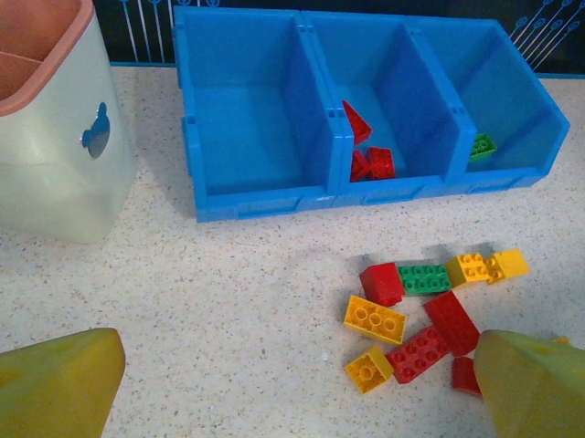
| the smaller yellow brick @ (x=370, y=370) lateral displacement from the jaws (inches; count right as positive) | +2.8 |
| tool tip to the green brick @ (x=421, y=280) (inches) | 13.5 |
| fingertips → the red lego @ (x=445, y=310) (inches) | 13.6 |
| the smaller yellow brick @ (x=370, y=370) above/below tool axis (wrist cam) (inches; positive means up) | -8.6 |
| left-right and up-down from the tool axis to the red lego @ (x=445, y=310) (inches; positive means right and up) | +6.4, -7.7 |
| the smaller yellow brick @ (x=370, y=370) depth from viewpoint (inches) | 13.7 |
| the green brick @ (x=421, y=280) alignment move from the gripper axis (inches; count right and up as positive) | +5.5, -6.8 |
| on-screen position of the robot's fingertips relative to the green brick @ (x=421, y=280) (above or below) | below |
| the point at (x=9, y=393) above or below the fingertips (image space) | below |
